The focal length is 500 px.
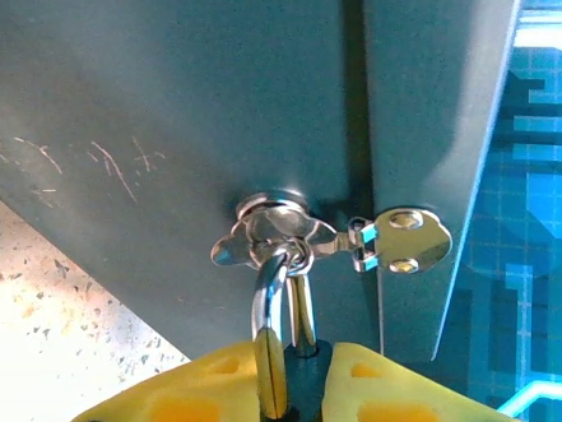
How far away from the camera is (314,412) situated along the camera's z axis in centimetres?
7.1

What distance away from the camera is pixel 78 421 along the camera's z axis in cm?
6.5

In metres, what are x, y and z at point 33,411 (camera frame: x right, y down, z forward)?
(-0.062, 0.050, 0.126)

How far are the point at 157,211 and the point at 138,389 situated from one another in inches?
1.14

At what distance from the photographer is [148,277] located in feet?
0.375

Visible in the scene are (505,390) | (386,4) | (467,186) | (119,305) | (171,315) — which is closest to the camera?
(386,4)

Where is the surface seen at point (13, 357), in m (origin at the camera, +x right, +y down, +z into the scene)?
(-0.063, 0.034, 0.117)

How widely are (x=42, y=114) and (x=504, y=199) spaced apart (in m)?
0.708

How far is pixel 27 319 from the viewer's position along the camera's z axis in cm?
12.0

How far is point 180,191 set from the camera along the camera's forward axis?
0.080 m

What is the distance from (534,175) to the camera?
0.683m

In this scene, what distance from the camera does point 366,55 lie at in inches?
2.00

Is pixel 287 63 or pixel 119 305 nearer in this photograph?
pixel 287 63

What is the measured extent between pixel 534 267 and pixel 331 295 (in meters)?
0.640

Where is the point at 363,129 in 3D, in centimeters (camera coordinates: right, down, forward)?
(1.1, -1.0, 6.3)

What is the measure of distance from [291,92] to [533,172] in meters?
0.718

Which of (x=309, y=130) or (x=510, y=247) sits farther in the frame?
(x=510, y=247)

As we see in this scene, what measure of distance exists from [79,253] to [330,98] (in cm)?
7.3

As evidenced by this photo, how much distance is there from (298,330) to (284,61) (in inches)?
1.77

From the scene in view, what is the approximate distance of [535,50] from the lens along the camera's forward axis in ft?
2.360

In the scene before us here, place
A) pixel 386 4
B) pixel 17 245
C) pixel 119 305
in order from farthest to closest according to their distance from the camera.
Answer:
pixel 119 305 → pixel 17 245 → pixel 386 4

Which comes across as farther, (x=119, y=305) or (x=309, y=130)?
(x=119, y=305)

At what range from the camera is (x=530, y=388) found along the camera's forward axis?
0.628 meters
